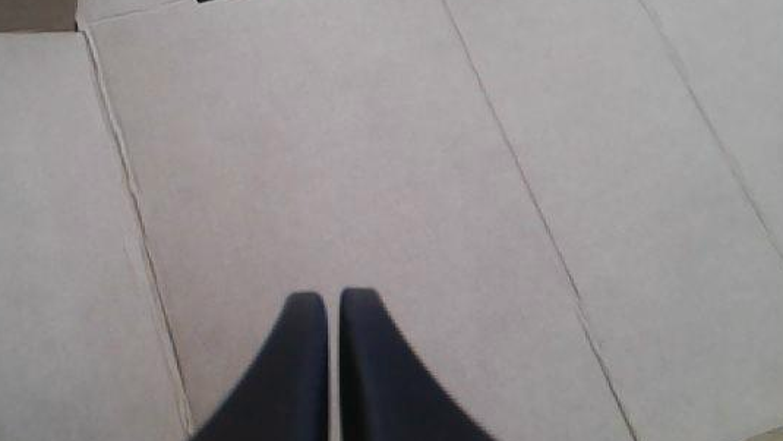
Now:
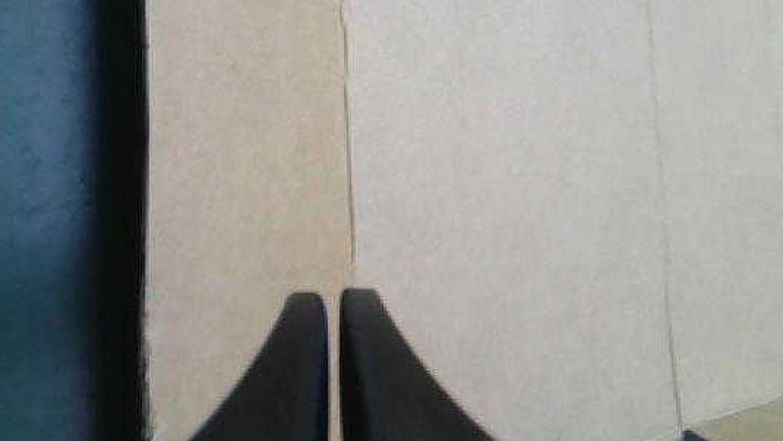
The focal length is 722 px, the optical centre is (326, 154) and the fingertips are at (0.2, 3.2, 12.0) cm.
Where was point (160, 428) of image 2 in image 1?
out of view
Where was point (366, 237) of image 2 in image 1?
[194, 367]
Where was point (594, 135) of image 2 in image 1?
[436, 199]
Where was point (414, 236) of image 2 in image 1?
[245, 353]
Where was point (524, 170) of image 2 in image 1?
[358, 258]
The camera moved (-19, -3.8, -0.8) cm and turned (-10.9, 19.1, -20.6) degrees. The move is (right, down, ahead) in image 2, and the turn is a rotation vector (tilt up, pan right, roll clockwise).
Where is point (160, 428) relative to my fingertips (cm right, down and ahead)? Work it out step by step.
In image 1: out of view, so can't triangulate
Depth by eye ≈ 23.4 cm
Right of the camera = (x - centre x) * depth / focal length = (160 - 326) * 23.4 / 722 = -5.4 cm
Down from the camera = (y - centre y) * depth / focal length = (428 - 154) * 23.4 / 722 = 8.9 cm
Offset = (right, down, depth) - fingertips = (-5.4, 8.9, 23.4) - (0.2, 3.2, 12.0) = (-5.6, 5.7, 11.4) cm
Between the fingers? no
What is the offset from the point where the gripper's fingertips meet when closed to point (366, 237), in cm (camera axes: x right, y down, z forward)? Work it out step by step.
In image 1: (194, 367)
Lens distortion: small
With the camera's turn undone = (194, 367) rotated by (10.9, -19.1, 20.6) degrees = (-120, 133)
Disparity in x = -120 - 366 = -486 px
Pixels from centre = -120 - 326 = -446 px
Depth = (focal length * move right - pixels from centre * move ahead) / disparity = (722 * (-19) - (-446) * (-0.8)) / (-486) = (-13718 - 356.8) / (-486) = -14074.8 / (-486) = 29.0 cm
Right of the camera = (x - centre x) * depth / focal length = (366 - 326) * 29.0 / 722 = 1.6 cm
Down from the camera = (y - centre y) * depth / focal length = (237 - 154) * 29.0 / 722 = 3.3 cm
Offset = (right, down, depth) - fingertips = (1.6, 3.3, 29.0) - (0.2, 3.2, 12.0) = (1.4, 0.1, 17.0) cm
Between the fingers? no
